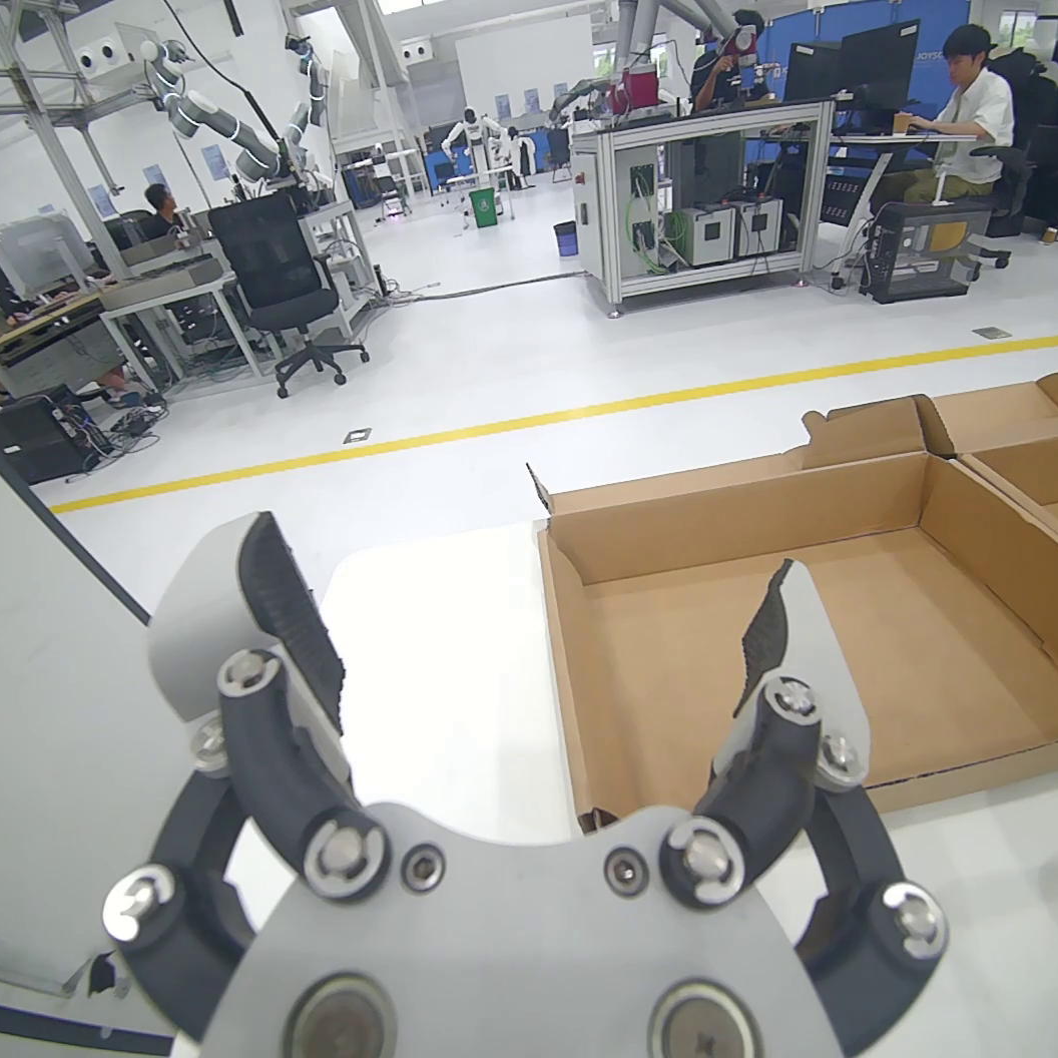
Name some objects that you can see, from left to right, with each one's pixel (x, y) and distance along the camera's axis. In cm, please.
1. black office chair: [284, 288], 276.4 cm
2. green bin: [483, 201], 534.0 cm
3. blue bin: [565, 232], 391.1 cm
4. black computer monitor: [813, 72], 240.0 cm
5. black computer monitor: [876, 65], 207.2 cm
6. white desk: [886, 146], 230.0 cm
7. black computer tower: [914, 250], 235.5 cm

